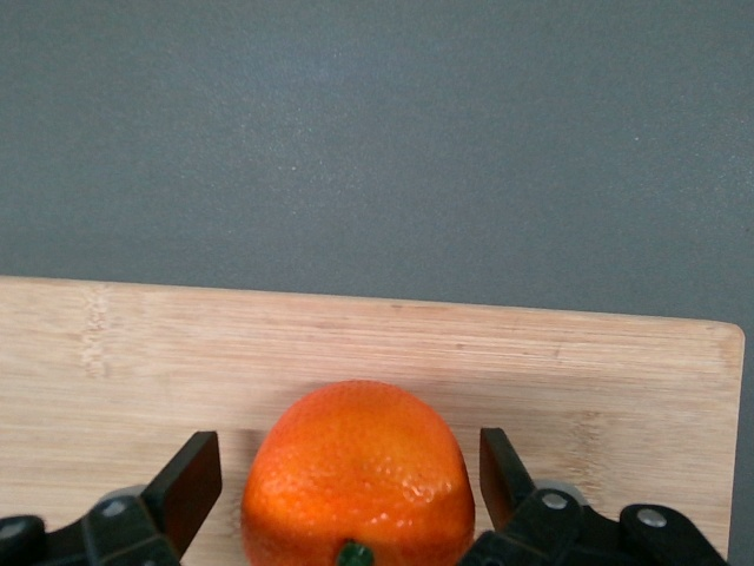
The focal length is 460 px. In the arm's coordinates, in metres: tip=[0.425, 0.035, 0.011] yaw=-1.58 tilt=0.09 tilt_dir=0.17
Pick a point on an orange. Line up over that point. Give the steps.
Orange: pixel (357, 480)
Going straight down, the gripper lands at: (352, 460)
Error right in the image ≈ 0.006 m
Error up in the image ≈ 0.013 m (measured in the arm's xy plane; from this camera angle, the point appears below the landing spot)
Image right, in the arm's axes = (cos(yaw), sin(yaw)) = (cos(-1.58), sin(-1.58)) = (-0.009, -1.000)
Image up, in the arm's axes = (-sin(yaw), cos(yaw)) = (1.000, -0.009)
Move = error right · image right + error up · image up = 0.006 · (-0.009, -1.000) + 0.013 · (1.000, -0.009) = (0.013, -0.006) m
Target = tip + move = (0.425, 0.035) + (0.013, -0.006) = (0.438, 0.029) m
Distance to move = √(0.013² + (-0.006)²) = 0.014 m
Lined up before the move (within 0.02 m)? 0.014 < 0.02, so yes
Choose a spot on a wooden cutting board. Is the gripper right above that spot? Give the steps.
Wooden cutting board: pixel (616, 406)
Going straight down, the gripper lands at: (352, 460)
Error right in the image ≈ 0.097 m
Error up in the image ≈ 0.017 m
Image right, in the arm's axes = (cos(yaw), sin(yaw)) = (cos(-1.58), sin(-1.58)) = (-0.009, -1.000)
Image up, in the arm's axes = (-sin(yaw), cos(yaw)) = (1.000, -0.009)
Move = error right · image right + error up · image up = 0.097 · (-0.009, -1.000) + 0.017 · (1.000, -0.009) = (0.016, -0.097) m
Target = tip + move = (0.425, 0.035) + (0.016, -0.097) = (0.441, -0.062) m
Distance to move = √(0.016² + (-0.097)²) = 0.098 m
Lined up (within 0.02 m)? 0.098 ≥ 0.02, so no
